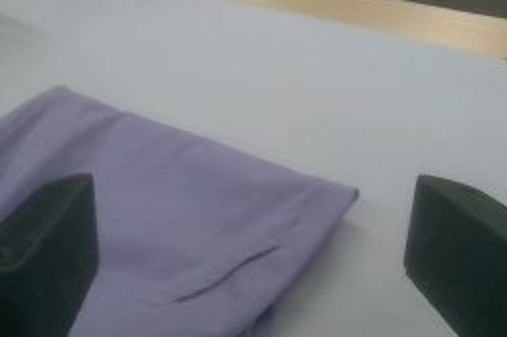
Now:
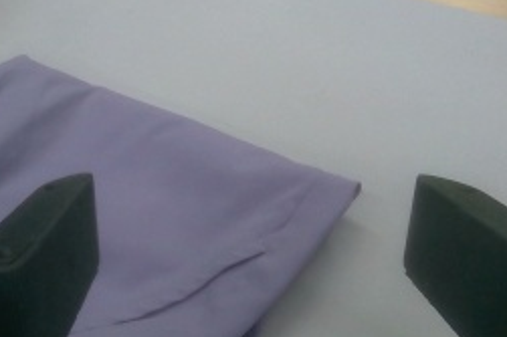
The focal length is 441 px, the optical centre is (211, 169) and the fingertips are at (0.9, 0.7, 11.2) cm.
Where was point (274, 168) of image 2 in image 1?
[281, 178]
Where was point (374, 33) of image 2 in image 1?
[368, 66]
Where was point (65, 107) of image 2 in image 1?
[100, 129]
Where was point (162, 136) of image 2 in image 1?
[183, 153]
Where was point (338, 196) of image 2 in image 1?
[339, 201]
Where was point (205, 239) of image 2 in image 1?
[223, 239]
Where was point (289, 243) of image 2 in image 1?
[299, 238]
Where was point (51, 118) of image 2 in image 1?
[88, 138]
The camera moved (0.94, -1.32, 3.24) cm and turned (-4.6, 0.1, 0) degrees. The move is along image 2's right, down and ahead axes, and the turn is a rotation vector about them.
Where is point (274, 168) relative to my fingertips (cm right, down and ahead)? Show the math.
Match in image 1: (281, 178)
Lens distortion: small
Corrected for the turn = (281, 178) rotated by (4.6, -0.1, 0) degrees = (280, 143)
Shift in y = 143 - 168 = -25 px
Pixels from centre = 143 - 169 = -26 px
Depth = (focal length × move down - pixels from centre × move ahead) / shift = (441 × (-1.32) - (-26) × 3.24) / (-25) = (-582.12 - (-84.24)) / (-25) = -497.88 / (-25) = 19.9 cm
Right of the camera = (x - centre x) × depth / focal length = (274 - 211) × 19.9 / 441 = 2.8 cm
Down from the camera = (y - centre y) × depth / focal length = (168 - 169) × 19.9 / 441 = 0.0 cm
From the fingertips = (right, down, depth) - fingertips = (2.8, 0.0, 19.9) - (0.9, 0.7, 11.2) = (1.9, -0.7, 8.7) cm
Between the fingers? no
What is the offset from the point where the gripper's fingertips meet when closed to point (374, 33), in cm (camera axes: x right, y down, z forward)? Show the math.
Match in image 1: (368, 66)
Lens distortion: small
Corrected for the turn = (368, 66) rotated by (4.6, -0.1, 0) degrees = (371, 28)
Shift in y = 28 - 33 = -5 px, too small to triangulate
Depth by eye ≈ 27.9 cm
Right of the camera = (x - centre x) × depth / focal length = (374 - 211) × 27.9 / 441 = 10.3 cm
Down from the camera = (y - centre y) × depth / focal length = (33 - 169) × 27.9 / 441 = -8.6 cm
From the fingertips = (right, down, depth) - fingertips = (10.3, -8.6, 27.9) - (0.9, 0.7, 11.2) = (9.4, -9.3, 16.7) cm
Between the fingers? no
